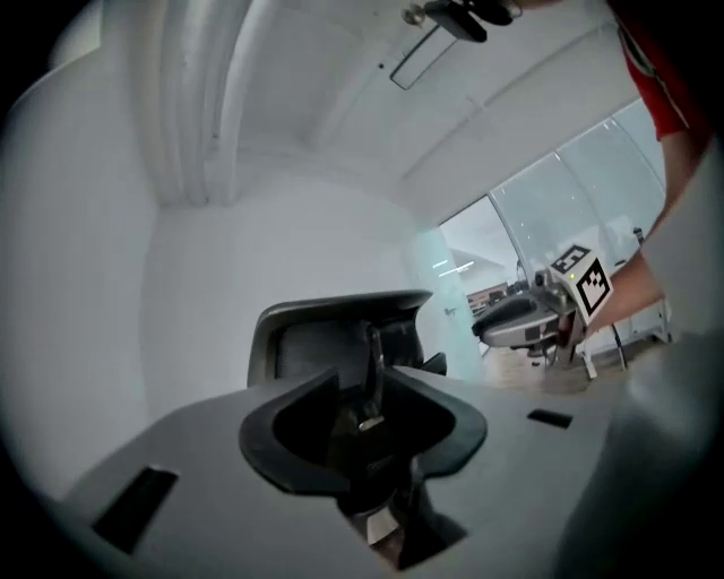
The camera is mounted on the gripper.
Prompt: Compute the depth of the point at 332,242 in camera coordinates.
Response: around 143.3 cm

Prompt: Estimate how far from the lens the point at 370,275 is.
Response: around 155.1 cm

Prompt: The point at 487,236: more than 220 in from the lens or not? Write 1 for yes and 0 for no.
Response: 0

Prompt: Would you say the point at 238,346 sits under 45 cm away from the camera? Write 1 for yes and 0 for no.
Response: 0

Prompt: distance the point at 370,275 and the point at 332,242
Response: around 45.2 cm

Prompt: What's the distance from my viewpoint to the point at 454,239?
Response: around 270.4 cm

